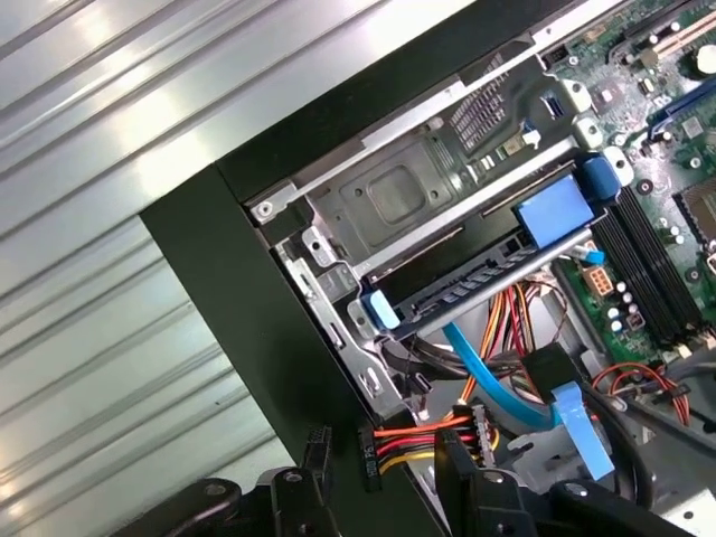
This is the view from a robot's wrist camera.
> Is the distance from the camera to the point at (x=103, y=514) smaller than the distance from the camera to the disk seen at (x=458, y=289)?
No.
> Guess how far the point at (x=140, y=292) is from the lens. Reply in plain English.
That's 34.3cm.
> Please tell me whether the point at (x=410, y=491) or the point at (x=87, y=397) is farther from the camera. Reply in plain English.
The farther one is the point at (x=87, y=397).
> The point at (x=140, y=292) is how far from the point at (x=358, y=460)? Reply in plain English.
Around 24.9cm.
